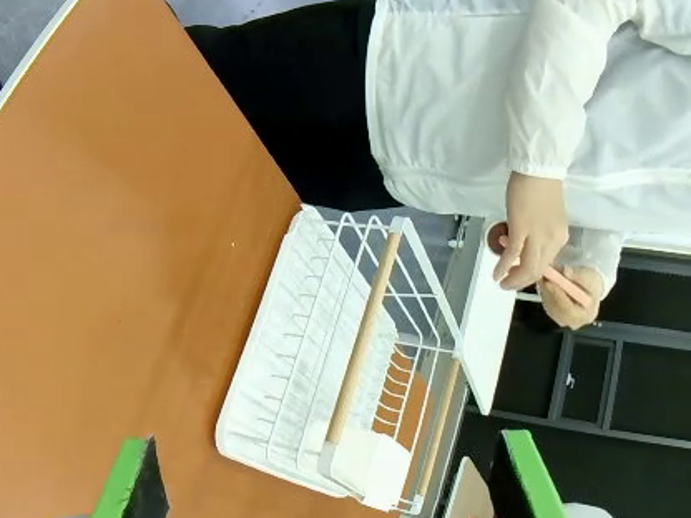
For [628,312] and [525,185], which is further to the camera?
[628,312]

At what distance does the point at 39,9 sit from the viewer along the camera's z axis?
3.862 feet

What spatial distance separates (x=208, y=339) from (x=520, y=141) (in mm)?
383

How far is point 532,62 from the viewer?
1.911ft

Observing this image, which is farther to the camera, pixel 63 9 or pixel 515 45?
pixel 515 45

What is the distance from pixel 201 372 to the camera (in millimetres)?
584

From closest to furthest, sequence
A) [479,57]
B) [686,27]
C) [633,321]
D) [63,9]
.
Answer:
[63,9] < [686,27] < [479,57] < [633,321]

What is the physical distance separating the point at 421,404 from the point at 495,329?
21.17 inches

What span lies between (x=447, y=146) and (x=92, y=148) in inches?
16.83

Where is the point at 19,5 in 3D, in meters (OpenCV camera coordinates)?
(-0.722, -0.576, 1.127)

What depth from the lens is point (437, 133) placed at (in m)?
0.708

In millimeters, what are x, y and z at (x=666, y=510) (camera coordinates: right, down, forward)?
(2662, 2025, 4150)

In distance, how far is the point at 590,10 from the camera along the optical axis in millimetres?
546

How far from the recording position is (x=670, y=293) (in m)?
5.122

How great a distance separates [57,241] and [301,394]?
436 mm

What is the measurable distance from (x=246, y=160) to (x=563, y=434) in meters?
5.034

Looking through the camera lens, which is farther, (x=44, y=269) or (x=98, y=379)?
(x=98, y=379)

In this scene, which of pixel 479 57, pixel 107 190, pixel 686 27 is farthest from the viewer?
pixel 479 57

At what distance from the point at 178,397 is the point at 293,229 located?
0.795 feet

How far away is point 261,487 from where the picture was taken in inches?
27.97

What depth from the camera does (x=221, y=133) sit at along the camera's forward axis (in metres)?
0.578

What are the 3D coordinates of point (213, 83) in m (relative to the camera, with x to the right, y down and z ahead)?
(-0.126, -0.171, 0.557)

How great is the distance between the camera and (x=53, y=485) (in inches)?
16.42
